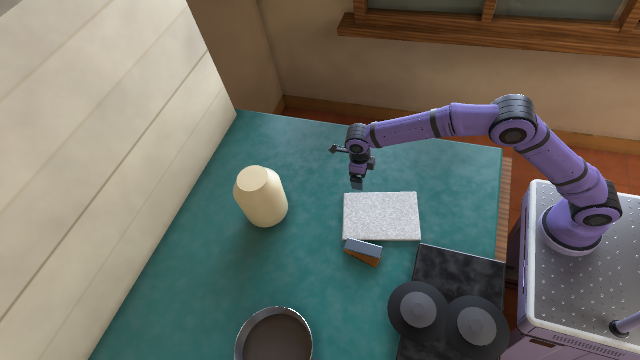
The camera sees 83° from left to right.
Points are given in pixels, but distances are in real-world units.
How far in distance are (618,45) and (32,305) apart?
8.806ft

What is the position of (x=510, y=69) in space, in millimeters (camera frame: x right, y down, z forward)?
(1207, -700, 2317)

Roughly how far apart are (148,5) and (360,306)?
4.197 ft

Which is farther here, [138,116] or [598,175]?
[138,116]

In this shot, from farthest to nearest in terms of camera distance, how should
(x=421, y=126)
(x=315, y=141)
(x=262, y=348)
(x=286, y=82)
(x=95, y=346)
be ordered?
(x=286, y=82) → (x=315, y=141) → (x=95, y=346) → (x=262, y=348) → (x=421, y=126)

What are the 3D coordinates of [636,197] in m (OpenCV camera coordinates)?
(1.160, 0.064, 1.340)

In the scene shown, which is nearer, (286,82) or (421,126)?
(421,126)

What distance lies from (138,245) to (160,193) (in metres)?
0.219

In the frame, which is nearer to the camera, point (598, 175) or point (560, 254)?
point (598, 175)

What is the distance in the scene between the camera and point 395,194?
150.7 centimetres

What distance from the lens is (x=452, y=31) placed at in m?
2.089

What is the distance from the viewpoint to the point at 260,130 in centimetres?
184.3

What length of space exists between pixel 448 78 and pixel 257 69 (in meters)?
1.364

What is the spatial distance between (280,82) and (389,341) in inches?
93.68

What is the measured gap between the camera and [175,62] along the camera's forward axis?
143.8cm

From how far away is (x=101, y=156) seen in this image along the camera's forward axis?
120.1 centimetres

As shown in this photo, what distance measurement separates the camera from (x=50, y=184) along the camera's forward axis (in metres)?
1.058

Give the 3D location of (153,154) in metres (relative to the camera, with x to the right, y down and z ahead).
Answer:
(-0.646, -0.099, 1.419)

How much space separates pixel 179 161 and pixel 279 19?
1483mm

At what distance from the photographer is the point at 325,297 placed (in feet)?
4.313

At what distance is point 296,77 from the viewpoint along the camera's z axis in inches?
117.01

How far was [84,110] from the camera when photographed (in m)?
1.114

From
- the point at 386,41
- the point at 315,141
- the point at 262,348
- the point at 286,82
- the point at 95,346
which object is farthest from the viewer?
the point at 286,82
